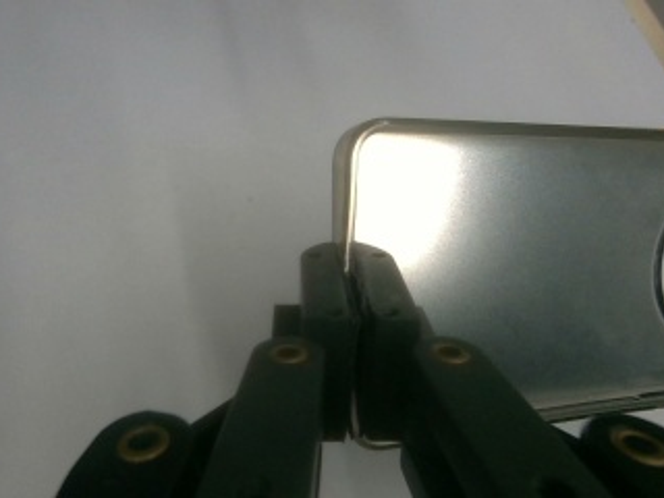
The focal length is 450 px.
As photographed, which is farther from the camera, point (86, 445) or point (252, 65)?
point (252, 65)

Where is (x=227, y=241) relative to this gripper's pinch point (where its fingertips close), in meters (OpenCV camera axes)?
(-0.040, -0.009, 0.054)

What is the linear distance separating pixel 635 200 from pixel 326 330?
0.09 metres

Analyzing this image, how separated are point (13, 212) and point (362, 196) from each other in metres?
0.12

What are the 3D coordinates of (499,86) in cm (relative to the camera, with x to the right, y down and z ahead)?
(9.9, -9.7, 27.5)

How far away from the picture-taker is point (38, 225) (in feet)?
0.47

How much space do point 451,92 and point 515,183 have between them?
17.3 cm

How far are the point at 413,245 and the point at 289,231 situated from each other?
0.09 metres

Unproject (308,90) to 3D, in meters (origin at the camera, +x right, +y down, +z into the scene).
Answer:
(-0.012, -0.076, 0.214)

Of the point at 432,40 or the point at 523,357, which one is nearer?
the point at 523,357

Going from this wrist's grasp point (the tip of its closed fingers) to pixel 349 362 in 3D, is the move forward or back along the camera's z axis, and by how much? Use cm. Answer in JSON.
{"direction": "back", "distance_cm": 3.7}

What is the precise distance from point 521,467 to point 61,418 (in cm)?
12.7

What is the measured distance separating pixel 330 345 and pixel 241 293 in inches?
3.61

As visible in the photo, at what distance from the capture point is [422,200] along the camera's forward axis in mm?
97

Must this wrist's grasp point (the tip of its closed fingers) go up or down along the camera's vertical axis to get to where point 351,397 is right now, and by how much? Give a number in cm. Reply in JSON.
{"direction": "down", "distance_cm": 1.9}

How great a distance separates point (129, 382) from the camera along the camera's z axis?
13.5 cm

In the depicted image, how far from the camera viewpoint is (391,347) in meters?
0.07

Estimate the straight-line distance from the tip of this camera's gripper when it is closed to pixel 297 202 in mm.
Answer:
80

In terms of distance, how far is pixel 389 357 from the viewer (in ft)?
0.25

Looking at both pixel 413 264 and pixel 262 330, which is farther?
pixel 262 330

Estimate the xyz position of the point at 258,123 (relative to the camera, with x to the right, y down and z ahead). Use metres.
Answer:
(-0.032, -0.055, 0.195)

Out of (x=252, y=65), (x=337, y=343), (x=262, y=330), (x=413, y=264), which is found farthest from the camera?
(x=252, y=65)

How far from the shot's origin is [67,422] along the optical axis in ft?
0.41

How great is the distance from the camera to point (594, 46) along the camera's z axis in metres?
0.34

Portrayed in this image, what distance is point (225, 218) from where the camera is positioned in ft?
0.56

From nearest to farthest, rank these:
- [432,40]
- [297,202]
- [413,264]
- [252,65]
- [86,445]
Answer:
[413,264] < [86,445] < [297,202] < [252,65] < [432,40]

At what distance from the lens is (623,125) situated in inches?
12.34
